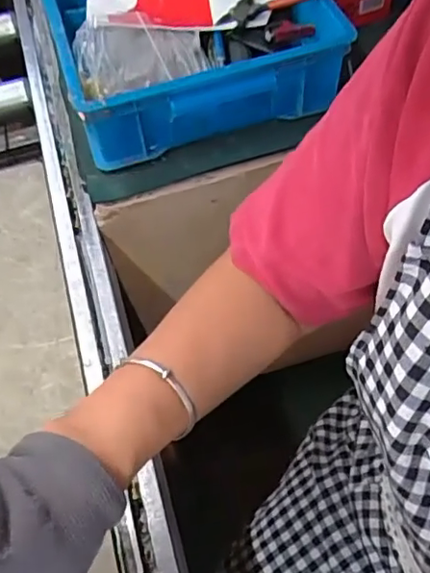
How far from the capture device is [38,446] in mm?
287

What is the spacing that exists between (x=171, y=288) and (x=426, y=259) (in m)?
0.45

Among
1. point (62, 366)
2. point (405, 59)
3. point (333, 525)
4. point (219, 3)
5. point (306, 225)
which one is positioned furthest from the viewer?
point (219, 3)

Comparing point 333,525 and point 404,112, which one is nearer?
point 404,112

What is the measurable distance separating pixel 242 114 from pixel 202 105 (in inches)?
1.89

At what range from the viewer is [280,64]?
54.7 centimetres

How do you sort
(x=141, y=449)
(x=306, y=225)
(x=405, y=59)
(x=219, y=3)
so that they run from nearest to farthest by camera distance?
(x=405, y=59), (x=141, y=449), (x=306, y=225), (x=219, y=3)

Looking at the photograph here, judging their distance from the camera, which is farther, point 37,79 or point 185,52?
point 37,79

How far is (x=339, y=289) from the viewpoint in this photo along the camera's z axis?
1.221 feet

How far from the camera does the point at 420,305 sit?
0.30 meters

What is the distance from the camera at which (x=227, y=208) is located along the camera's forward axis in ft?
2.03

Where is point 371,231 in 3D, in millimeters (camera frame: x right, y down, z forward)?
(88, -31, 321)

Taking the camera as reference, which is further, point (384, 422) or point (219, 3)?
point (219, 3)

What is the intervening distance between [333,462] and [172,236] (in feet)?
0.98

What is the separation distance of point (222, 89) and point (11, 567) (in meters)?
0.45

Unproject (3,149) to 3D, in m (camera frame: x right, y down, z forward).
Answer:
(-0.388, -0.251, 1.052)

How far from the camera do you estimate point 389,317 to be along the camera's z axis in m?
0.33

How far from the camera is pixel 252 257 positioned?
39.9 centimetres

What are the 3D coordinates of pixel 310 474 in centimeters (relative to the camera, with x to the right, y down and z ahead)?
(10.3, 20.3, 60.5)

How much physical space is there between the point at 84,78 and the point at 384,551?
20.40 inches

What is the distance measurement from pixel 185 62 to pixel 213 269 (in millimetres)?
257

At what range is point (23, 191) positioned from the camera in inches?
23.87

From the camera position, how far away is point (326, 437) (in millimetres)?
617
